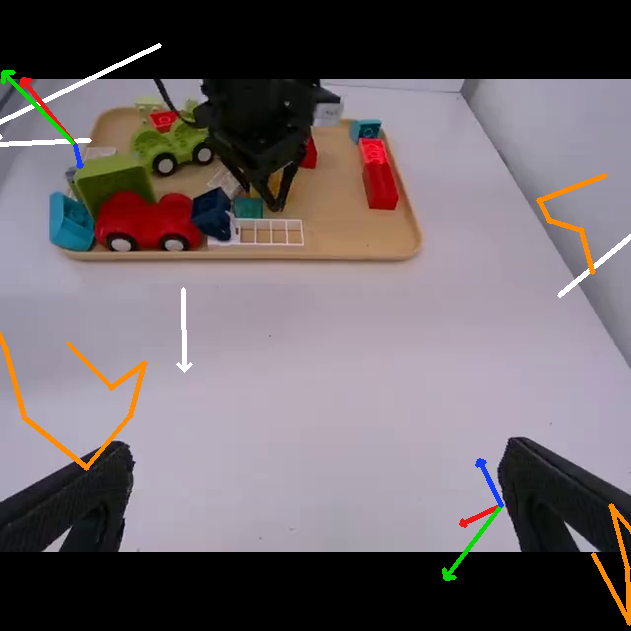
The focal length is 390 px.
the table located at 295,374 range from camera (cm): 33.0
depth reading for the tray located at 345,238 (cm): 42.7
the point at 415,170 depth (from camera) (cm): 52.3
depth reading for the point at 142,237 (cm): 36.1
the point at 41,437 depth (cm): 27.9
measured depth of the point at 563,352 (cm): 37.7
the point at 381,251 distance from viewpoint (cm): 42.1
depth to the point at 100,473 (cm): 8.1
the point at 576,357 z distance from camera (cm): 37.6
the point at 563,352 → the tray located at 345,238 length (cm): 24.9
